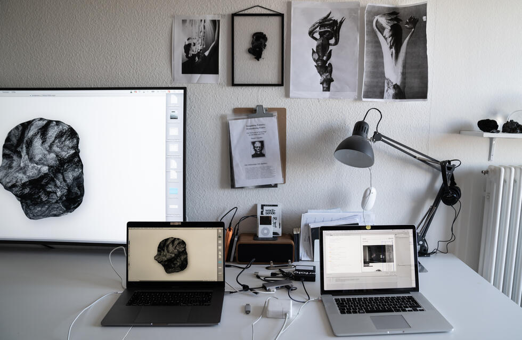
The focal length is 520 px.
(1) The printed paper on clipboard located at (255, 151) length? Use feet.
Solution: approximately 0.9 feet
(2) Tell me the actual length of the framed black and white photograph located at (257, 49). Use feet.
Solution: approximately 1.0 feet
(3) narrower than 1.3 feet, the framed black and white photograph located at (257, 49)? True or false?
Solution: true
